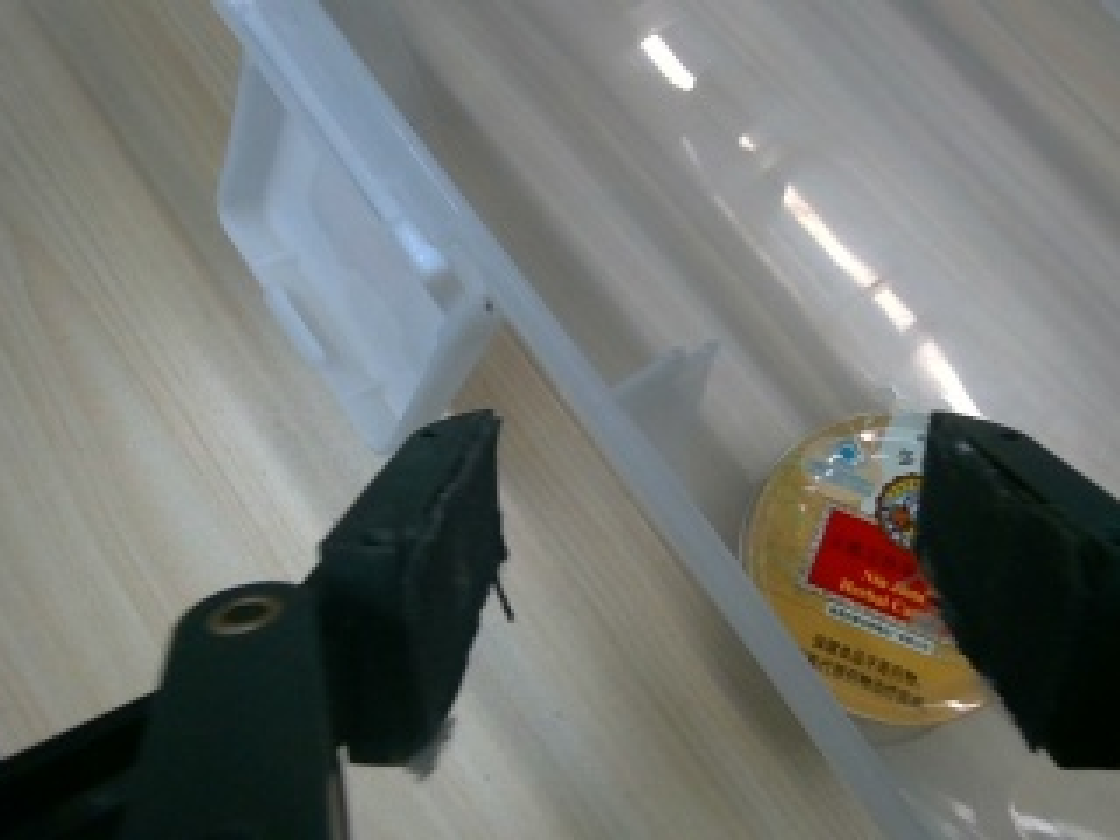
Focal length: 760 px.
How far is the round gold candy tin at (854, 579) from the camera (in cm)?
16.6
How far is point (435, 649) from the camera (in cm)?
7.5
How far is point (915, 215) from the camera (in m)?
0.218
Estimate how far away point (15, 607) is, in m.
0.191
